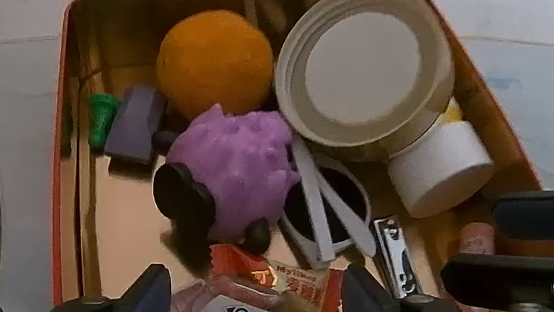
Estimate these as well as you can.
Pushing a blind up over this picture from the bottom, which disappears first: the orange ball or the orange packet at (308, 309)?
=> The orange packet
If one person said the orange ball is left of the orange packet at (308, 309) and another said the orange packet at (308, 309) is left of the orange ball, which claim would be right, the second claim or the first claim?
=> The first claim
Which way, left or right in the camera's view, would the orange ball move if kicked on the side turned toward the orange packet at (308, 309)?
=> Left
